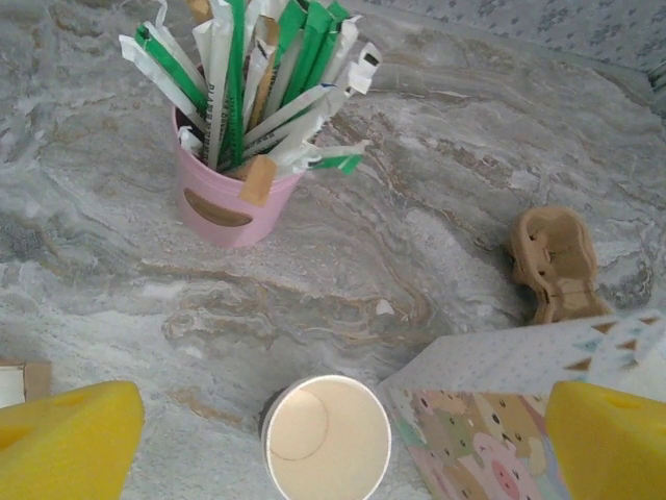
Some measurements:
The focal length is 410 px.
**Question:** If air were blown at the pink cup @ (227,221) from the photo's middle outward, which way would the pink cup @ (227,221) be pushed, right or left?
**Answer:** left

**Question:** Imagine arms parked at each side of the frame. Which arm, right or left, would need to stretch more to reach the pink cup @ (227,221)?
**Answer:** right

